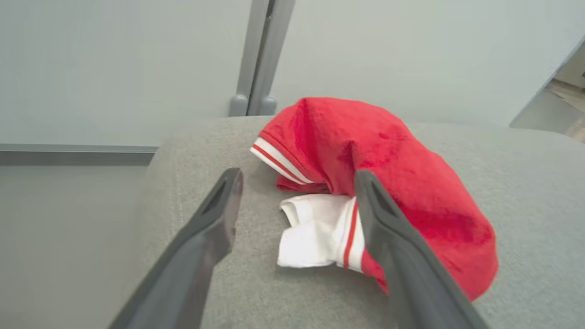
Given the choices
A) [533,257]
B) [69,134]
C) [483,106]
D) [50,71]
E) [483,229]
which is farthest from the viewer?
[483,106]

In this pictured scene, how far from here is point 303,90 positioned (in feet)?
2.24

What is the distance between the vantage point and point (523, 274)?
0.889 ft

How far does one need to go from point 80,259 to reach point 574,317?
0.68m

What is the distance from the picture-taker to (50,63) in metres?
0.47

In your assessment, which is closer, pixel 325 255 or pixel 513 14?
pixel 325 255

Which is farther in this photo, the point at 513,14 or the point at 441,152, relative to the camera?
the point at 513,14

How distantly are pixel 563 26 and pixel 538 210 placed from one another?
787mm

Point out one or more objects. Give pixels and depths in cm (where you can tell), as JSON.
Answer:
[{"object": "grey post", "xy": [275, 47], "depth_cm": 58.7}, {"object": "clothing", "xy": [379, 165]}]

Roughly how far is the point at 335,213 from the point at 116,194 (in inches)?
22.44

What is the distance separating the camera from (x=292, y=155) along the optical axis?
0.24 metres

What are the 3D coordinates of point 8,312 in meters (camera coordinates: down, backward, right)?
(0.227, -0.407, -0.432)

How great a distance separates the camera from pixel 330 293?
209 millimetres

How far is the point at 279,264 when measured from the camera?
207mm

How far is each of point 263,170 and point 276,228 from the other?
70mm

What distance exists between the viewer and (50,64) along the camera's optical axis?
471 mm

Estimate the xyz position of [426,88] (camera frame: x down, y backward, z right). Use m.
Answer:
(-0.216, -0.801, 0.385)

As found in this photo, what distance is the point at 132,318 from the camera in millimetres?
56
